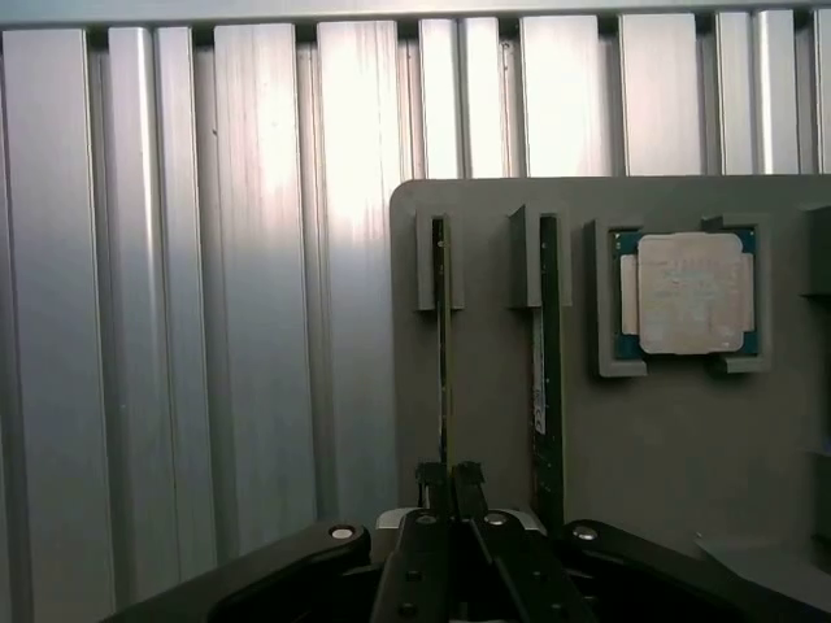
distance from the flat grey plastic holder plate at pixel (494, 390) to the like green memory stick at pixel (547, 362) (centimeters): 2.6
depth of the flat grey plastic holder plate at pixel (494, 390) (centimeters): 19.2
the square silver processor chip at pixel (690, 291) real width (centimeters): 4.3
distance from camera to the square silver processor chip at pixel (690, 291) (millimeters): 180
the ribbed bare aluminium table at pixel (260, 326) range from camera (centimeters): 19.8
